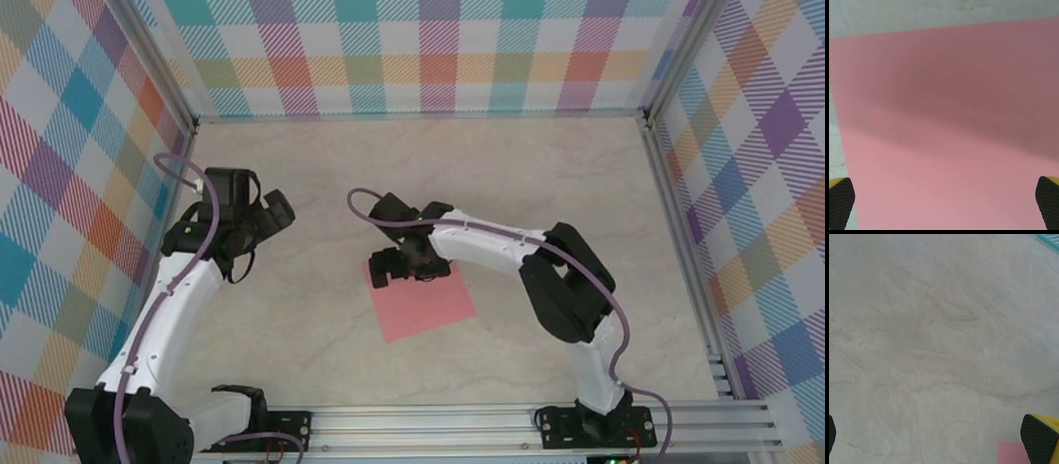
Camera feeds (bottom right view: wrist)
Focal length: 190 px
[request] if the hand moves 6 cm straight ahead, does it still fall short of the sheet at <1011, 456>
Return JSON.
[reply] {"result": true}
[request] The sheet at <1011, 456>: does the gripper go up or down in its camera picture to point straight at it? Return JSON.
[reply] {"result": "down"}
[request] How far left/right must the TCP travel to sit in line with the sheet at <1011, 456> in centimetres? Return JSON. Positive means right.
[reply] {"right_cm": 13.2}
